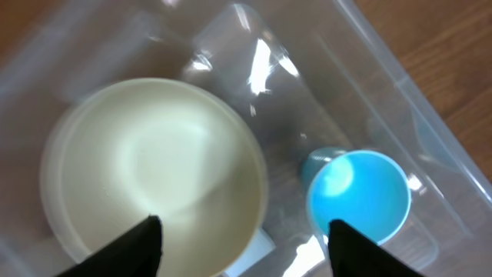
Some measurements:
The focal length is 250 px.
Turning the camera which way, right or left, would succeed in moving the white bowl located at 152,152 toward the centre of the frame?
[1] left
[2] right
[1] left
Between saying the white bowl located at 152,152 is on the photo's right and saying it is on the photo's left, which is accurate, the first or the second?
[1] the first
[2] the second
[2] the second
